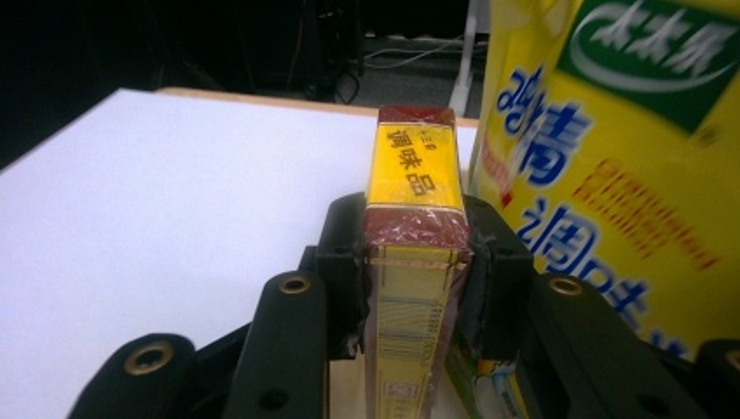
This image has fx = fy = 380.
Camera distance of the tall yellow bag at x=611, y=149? 3.2 inches
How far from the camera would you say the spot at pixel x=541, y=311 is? 2.5 inches
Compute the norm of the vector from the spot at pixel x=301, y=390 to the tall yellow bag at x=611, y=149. 3.0 inches
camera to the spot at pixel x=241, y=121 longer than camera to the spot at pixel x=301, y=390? yes
